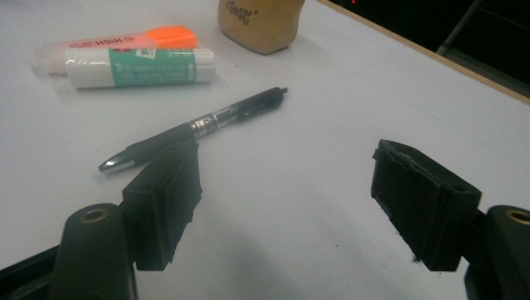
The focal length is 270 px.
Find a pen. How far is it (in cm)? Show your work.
Location: (264, 103)
Opposite edges: (99, 169), (282, 95)
Size in the image = √((282 - 99)² + (169 - 95)²) = 197 px
True size ≈ 13.6 cm
Depth = focal length · true size / size in the image = 270 · 13.6 / 197 = 18.6 cm
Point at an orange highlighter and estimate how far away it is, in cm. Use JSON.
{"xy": [174, 36], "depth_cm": 23.7}
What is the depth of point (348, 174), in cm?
18.4
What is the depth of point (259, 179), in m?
0.165
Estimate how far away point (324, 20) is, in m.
0.385
